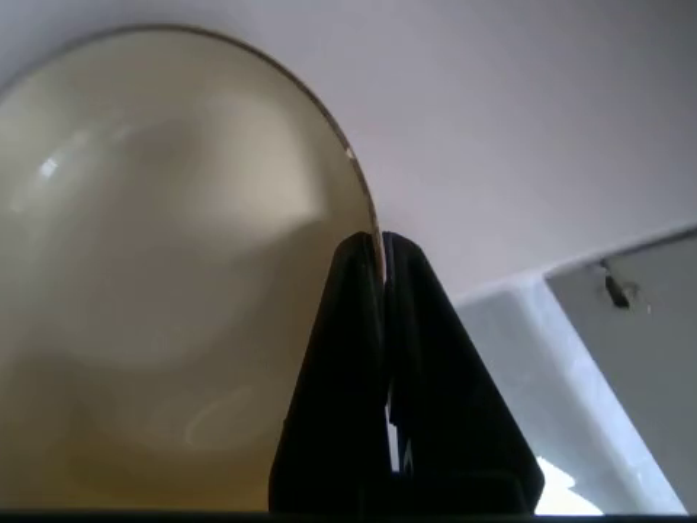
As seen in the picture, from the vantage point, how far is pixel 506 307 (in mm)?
559

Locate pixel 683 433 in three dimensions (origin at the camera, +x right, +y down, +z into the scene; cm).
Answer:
(25.5, 13.1, 36.5)

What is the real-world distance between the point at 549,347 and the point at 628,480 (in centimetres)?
16.2

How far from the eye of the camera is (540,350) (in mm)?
548

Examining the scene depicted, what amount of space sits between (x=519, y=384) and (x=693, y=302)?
0.287m

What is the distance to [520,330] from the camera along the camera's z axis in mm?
553

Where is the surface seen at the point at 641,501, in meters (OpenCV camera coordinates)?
(0.323, 0.266, 0.529)

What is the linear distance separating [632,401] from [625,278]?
147 millimetres

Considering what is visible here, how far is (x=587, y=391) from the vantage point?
538 mm

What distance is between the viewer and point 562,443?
0.535 m

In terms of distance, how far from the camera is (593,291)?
1.266 feet

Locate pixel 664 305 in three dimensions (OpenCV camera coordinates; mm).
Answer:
(204, 29, 310)

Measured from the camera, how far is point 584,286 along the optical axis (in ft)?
1.299

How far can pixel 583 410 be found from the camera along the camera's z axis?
1.761ft

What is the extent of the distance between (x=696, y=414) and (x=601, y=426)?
8.42 inches

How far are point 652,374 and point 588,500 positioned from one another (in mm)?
245

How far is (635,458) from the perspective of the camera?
0.526 metres

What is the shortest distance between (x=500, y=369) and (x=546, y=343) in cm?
6.1
